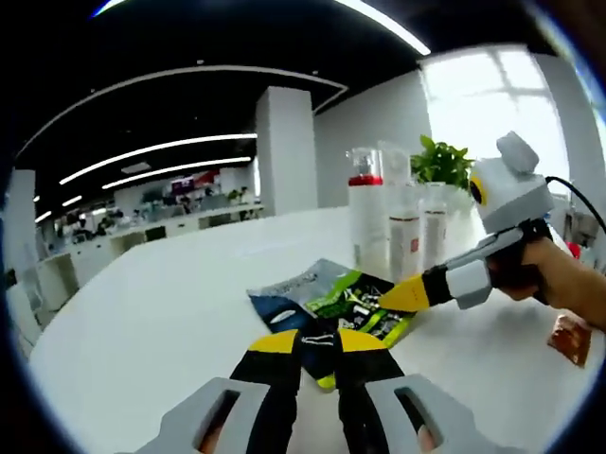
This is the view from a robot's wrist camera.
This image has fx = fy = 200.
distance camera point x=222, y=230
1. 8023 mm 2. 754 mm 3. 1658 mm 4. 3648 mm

2

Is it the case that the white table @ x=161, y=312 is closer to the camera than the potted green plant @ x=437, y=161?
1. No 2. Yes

2

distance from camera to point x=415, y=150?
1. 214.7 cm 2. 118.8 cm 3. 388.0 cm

1

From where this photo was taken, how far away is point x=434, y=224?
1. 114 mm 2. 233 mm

2

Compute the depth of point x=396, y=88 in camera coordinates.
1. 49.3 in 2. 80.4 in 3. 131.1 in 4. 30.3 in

2

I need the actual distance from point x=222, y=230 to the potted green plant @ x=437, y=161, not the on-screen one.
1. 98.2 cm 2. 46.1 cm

1

